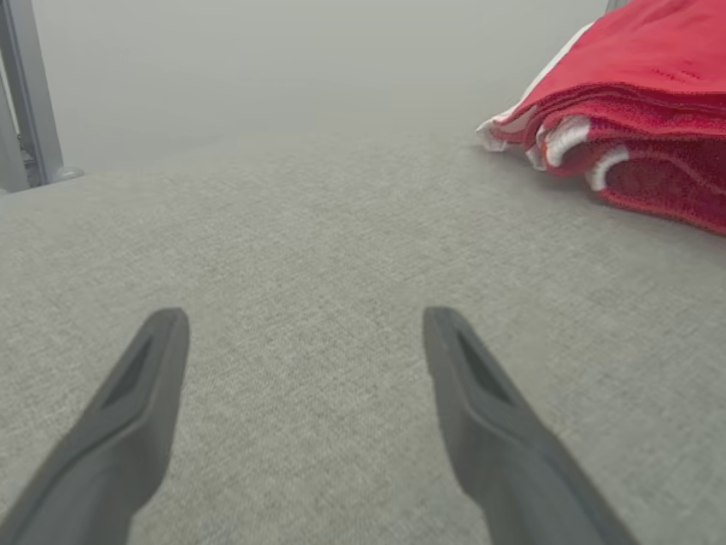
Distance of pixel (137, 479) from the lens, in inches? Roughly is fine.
Depth: 3 in.
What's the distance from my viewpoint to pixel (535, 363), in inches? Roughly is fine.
It's 7 in away.
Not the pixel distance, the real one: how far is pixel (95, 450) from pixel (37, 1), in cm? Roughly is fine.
My estimate is 57 cm.
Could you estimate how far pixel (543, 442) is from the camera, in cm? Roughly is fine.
8 cm, roughly.
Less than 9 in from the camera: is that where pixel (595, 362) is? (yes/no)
yes
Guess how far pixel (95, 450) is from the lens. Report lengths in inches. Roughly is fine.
Looks like 3 in.
